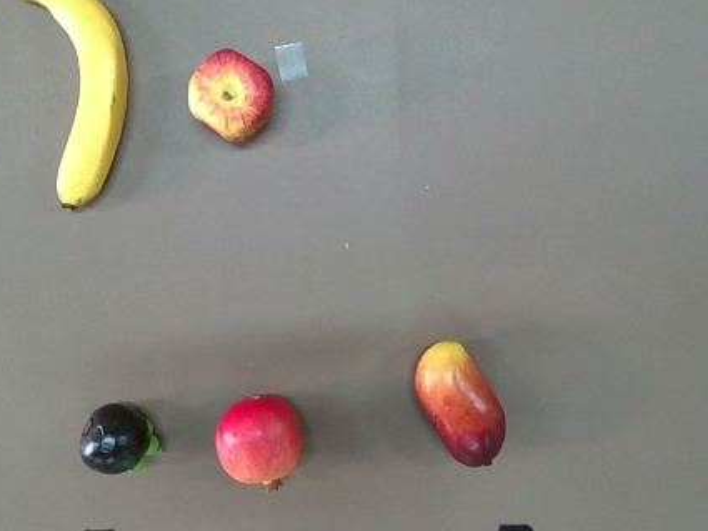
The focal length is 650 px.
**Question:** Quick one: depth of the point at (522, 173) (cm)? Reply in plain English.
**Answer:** Depth: 58.8 cm.

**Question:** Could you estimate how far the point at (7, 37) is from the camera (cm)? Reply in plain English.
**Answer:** Depth: 56.1 cm.

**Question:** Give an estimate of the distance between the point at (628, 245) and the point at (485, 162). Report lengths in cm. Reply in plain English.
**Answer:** Close to 15.6 cm.

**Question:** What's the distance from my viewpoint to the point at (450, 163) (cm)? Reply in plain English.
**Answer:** Its depth is about 58.5 cm.

